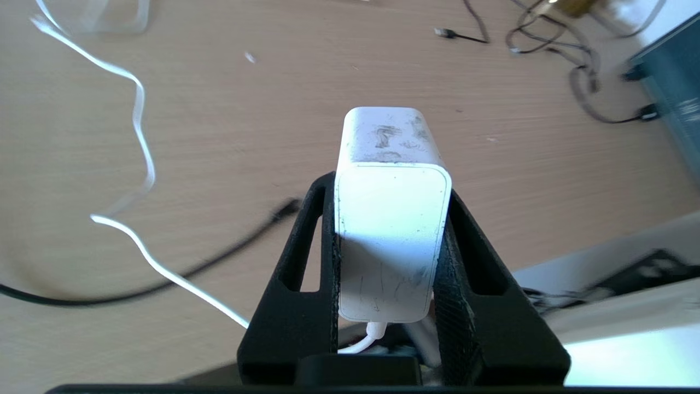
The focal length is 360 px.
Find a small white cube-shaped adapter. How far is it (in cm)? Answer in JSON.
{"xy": [392, 190], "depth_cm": 9.4}
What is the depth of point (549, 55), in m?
0.663
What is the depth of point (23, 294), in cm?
26.7
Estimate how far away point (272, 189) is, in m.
0.365
